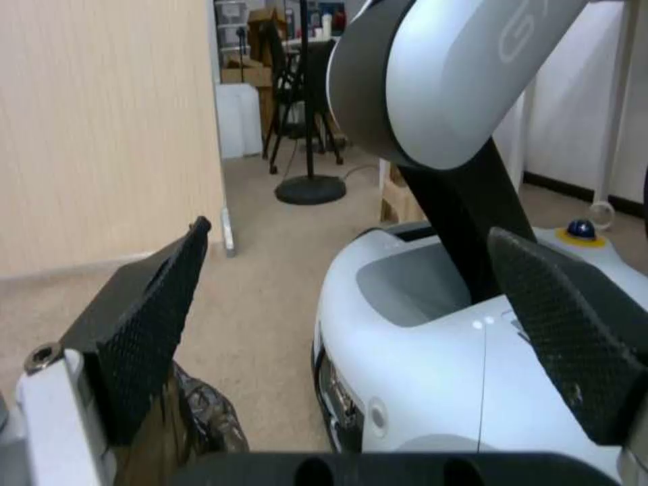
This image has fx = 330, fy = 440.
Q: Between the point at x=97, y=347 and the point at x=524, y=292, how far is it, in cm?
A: Somewhere around 11.2 cm.
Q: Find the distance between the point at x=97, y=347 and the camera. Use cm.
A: 6.8 cm, roughly.
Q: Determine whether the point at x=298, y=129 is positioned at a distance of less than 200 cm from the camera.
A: no
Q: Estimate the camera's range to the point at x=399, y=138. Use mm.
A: The camera is 337 mm from the point at x=399, y=138.
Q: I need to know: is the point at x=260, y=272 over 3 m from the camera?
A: no
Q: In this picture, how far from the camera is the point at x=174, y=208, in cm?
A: It's about 123.1 cm away.
